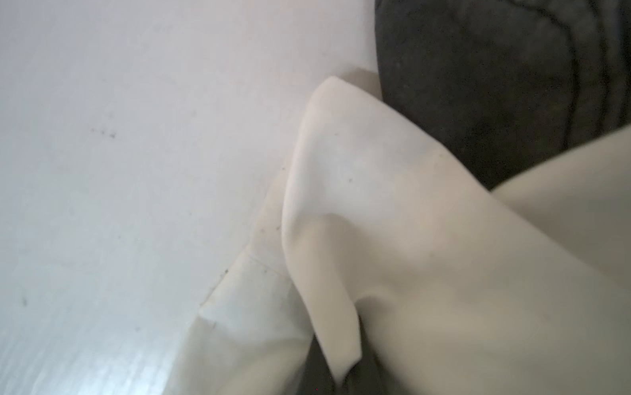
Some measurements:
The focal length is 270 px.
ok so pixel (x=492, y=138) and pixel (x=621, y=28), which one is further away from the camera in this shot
pixel (x=492, y=138)
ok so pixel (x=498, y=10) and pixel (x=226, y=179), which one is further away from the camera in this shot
pixel (x=226, y=179)
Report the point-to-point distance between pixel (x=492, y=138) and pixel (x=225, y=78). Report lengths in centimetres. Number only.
10.1
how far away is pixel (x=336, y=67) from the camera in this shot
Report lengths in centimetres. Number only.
11.1
